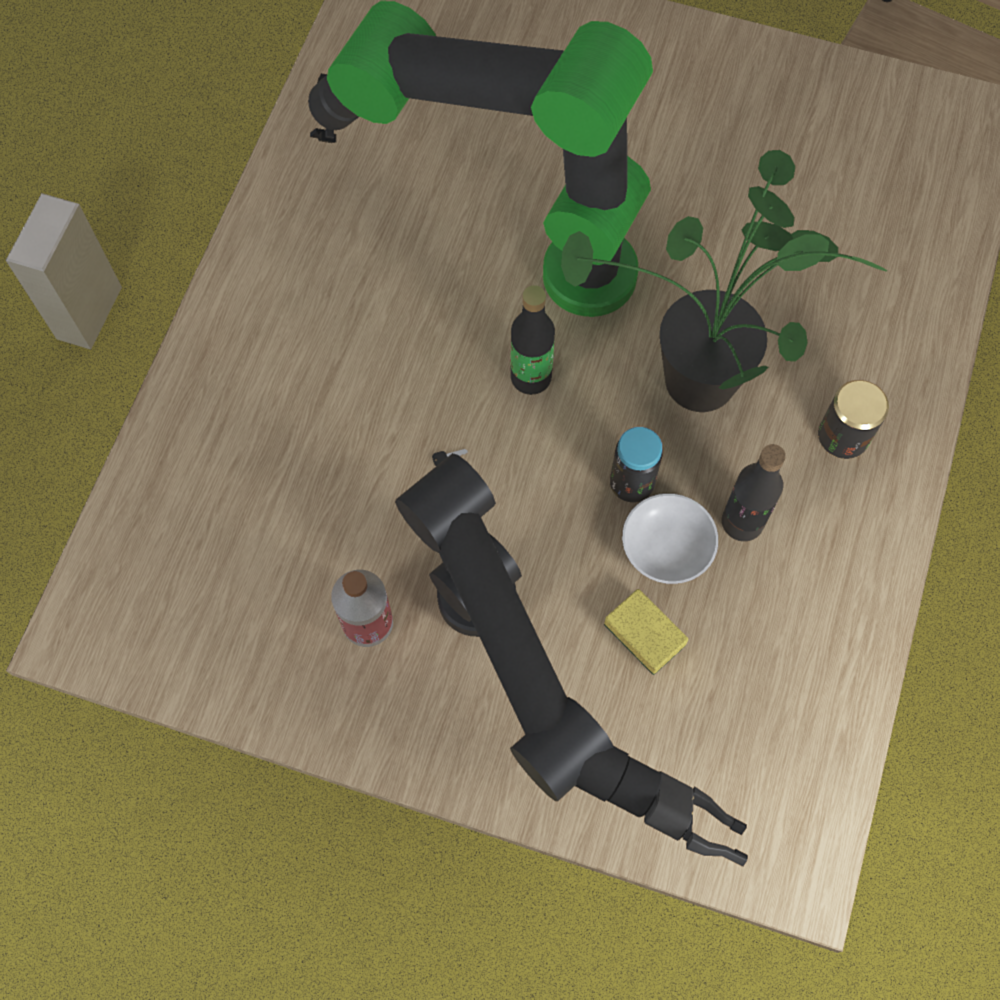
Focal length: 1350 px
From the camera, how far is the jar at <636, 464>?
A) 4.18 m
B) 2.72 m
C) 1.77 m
C
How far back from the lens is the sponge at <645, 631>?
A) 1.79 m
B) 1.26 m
A
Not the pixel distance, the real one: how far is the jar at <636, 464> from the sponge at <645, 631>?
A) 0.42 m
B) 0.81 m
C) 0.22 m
C
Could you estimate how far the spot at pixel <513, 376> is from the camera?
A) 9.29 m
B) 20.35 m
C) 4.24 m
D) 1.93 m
D
